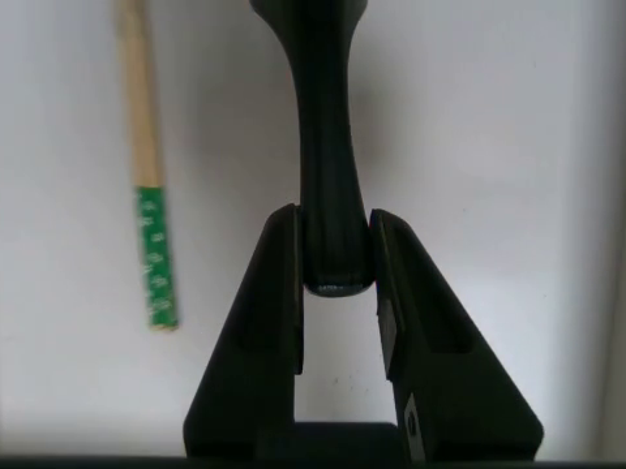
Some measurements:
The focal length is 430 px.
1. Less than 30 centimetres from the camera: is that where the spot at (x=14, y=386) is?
yes
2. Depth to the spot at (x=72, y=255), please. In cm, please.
20.1 centimetres
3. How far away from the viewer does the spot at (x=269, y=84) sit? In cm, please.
19.0 centimetres
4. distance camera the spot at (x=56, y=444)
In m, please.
0.220 metres
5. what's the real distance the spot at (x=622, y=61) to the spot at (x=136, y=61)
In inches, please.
8.3 inches
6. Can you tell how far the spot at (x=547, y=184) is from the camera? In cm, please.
19.4 centimetres
